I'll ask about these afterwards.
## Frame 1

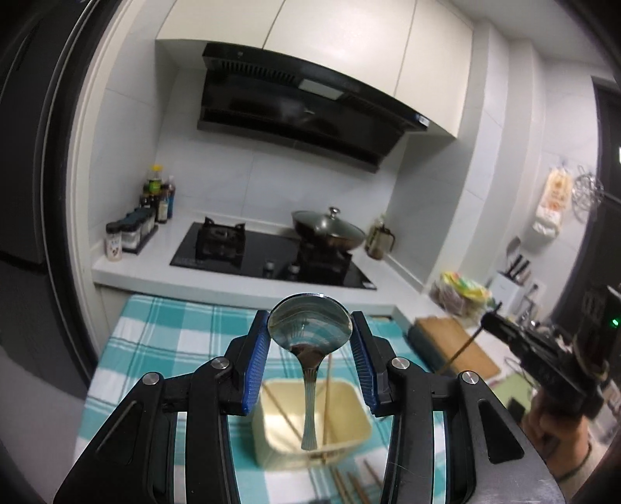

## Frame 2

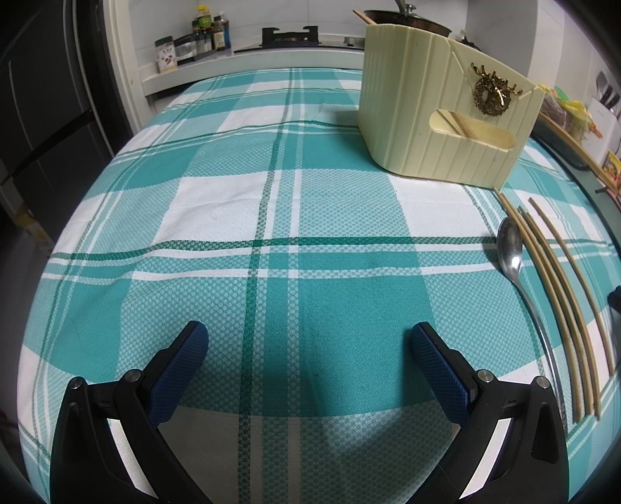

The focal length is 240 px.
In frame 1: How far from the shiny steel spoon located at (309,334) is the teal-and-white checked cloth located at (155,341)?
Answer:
20.5 inches
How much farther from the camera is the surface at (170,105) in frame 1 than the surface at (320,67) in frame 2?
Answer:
14.3 inches
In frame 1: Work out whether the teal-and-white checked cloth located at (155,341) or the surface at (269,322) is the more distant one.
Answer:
The teal-and-white checked cloth located at (155,341)
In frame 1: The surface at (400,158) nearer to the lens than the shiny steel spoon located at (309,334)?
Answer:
No
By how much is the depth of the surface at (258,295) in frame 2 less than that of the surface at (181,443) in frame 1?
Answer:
5.6 inches
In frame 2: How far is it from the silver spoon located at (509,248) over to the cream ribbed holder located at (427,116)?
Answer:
4.3 inches
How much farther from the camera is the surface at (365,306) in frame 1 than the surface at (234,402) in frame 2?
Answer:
27.7 inches
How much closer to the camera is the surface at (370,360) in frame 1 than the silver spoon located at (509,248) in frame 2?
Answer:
1.6 inches
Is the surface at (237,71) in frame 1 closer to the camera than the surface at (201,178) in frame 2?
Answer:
No
